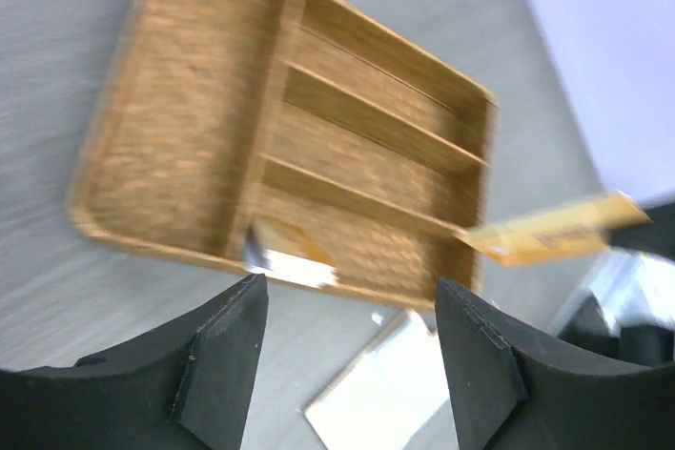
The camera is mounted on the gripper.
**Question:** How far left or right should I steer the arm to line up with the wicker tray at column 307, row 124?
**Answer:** 4.4 centimeters left

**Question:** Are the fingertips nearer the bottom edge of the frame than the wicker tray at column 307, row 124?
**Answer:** yes

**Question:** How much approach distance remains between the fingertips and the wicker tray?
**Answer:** 25.8 centimeters

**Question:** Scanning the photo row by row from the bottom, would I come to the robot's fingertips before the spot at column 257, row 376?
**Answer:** no

